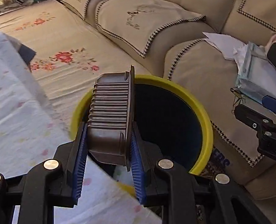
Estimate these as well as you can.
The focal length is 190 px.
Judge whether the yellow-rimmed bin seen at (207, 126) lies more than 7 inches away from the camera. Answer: yep
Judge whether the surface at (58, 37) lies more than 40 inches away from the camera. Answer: yep
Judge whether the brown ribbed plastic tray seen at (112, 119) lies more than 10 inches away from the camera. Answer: nope
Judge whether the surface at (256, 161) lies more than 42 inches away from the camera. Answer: nope
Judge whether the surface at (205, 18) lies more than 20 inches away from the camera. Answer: yep
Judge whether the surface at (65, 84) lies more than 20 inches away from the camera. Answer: yep
